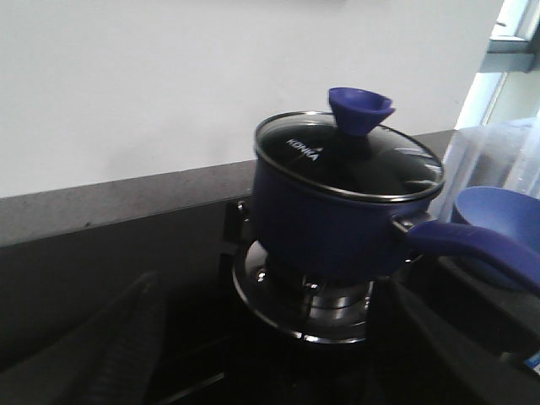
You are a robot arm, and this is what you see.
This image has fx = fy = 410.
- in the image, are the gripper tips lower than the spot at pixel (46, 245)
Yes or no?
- Yes
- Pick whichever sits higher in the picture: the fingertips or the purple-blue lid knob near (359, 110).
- The purple-blue lid knob near (359, 110)
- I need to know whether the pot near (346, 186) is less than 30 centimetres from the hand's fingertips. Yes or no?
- Yes
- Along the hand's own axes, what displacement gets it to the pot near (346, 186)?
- 5.8 centimetres to the right, 3.4 centimetres down and 18.3 centimetres forward
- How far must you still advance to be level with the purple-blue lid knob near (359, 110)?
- Approximately 22.8 centimetres
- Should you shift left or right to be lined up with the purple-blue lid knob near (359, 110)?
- Right
